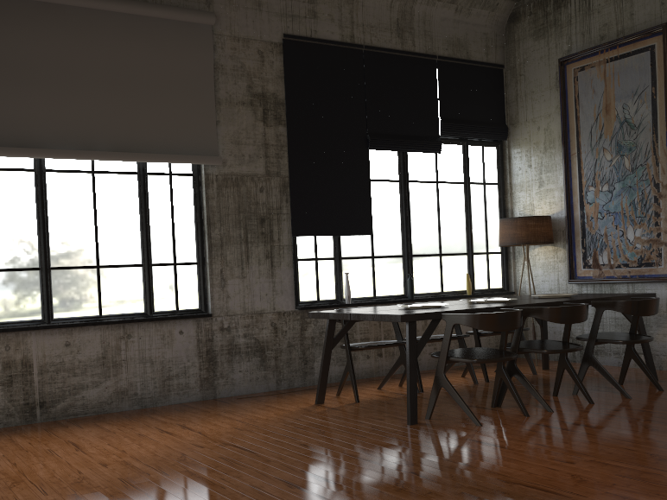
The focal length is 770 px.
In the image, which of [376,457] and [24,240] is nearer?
[376,457]

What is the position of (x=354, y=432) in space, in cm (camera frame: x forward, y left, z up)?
(664, -19, -160)

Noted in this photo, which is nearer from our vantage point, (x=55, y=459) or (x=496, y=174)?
(x=55, y=459)

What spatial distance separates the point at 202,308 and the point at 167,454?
302cm

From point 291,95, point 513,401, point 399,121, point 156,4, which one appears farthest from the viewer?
point 399,121

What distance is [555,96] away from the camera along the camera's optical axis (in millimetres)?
10951

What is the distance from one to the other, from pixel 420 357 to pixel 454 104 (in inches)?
144

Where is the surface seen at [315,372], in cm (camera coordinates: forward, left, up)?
(963, 22, -155)

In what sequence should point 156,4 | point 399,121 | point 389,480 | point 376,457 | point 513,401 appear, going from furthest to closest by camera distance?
point 399,121 → point 156,4 → point 513,401 → point 376,457 → point 389,480

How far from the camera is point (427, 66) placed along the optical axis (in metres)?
10.9

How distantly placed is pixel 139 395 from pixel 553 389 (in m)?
4.58

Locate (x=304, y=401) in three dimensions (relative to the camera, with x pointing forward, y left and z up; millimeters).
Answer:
(8367, 319, -1677)

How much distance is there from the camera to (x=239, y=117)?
9.25 m

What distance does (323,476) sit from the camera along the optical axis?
522 centimetres

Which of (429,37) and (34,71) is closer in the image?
(34,71)

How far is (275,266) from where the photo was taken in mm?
9400

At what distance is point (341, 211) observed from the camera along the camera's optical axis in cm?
999

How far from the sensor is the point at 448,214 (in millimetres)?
11100

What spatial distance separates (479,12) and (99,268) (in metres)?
6.65

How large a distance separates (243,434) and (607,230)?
19.4 ft

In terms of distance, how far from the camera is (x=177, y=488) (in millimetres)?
5059

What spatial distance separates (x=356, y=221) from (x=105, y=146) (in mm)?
3394

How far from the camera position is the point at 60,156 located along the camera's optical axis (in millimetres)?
7933
